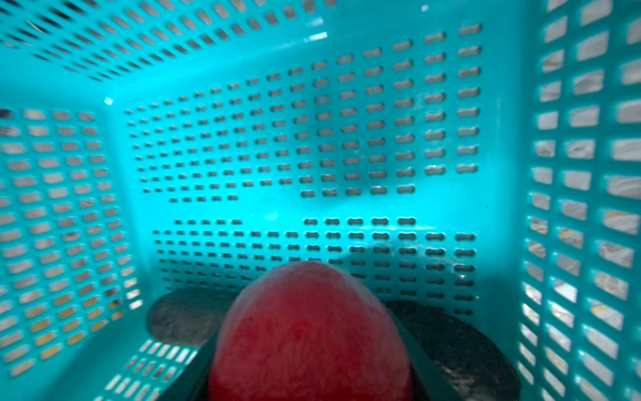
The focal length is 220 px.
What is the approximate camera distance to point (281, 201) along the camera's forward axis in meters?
0.159

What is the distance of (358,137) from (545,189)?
0.087m

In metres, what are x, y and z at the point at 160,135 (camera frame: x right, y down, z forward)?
(-0.121, -0.045, 0.182)

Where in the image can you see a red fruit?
(309,333)

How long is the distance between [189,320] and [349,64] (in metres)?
0.196

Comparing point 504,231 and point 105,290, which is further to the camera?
point 105,290

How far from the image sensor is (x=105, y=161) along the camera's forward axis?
0.626 feet

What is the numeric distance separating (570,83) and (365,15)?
0.294 ft

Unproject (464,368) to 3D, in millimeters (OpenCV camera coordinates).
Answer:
(70, 74, 101)

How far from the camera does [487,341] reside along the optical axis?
11.1 centimetres

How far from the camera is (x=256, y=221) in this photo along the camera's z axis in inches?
6.65

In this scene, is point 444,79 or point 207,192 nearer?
point 444,79

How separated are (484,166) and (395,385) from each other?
0.110 m

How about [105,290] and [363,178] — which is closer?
[363,178]

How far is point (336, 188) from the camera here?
145 millimetres

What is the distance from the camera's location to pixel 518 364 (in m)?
0.119

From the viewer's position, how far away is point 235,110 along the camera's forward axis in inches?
6.15

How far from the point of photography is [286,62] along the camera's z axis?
5.47 inches
